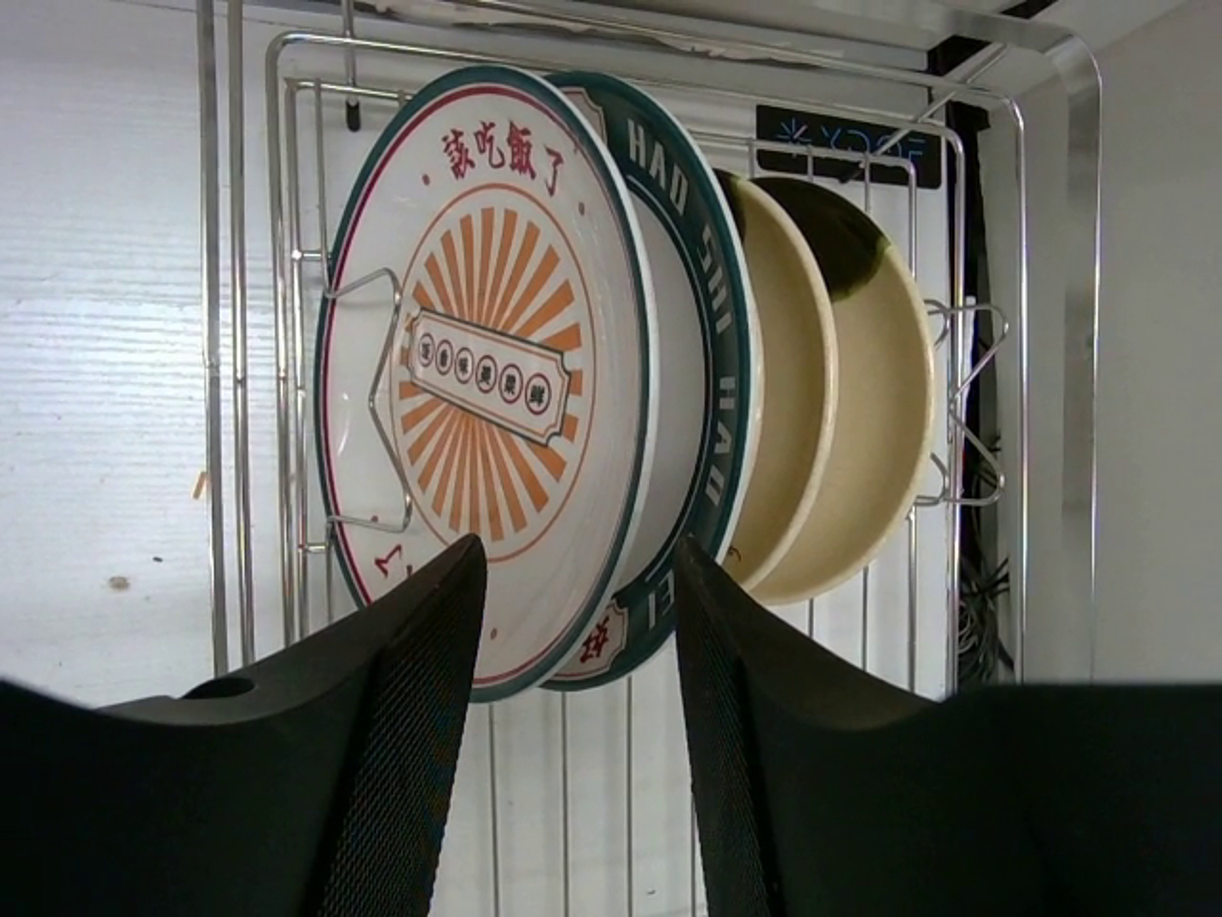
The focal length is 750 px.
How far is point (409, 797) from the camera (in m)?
0.09
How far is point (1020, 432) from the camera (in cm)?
41.1
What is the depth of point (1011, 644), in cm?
42.0
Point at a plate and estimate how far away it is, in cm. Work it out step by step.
Position in the image: (510, 373)
Edges: (486, 67), (486, 700)
Apparent span = 700 − 67 = 633 px
Physical span ≈ 17.2 cm
Distance from the camera = focal length × physical span ÷ apparent span = 750 × 17.2 ÷ 633 = 20.4 cm
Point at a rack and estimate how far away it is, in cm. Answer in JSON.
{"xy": [298, 186], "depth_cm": 29.6}
